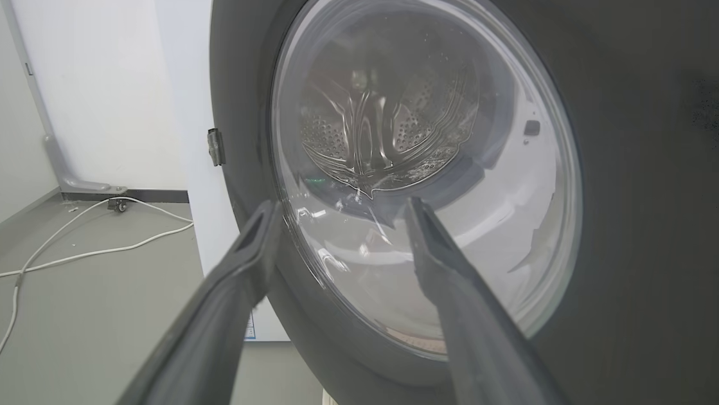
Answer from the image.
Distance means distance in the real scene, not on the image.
Straight-line distance, pixel 263,343 to pixel 149,132: 76.9 centimeters.
The distance from the camera to pixel 121,99 comes out to 90.8 centimeters.
The distance from the camera to pixel 28,190 is 89.0 centimeters.
Going straight from pixel 147,8 to pixel 28,190 covers 66.8 centimeters.
The distance between the lens and pixel 149,132 is 96.9 centimeters.
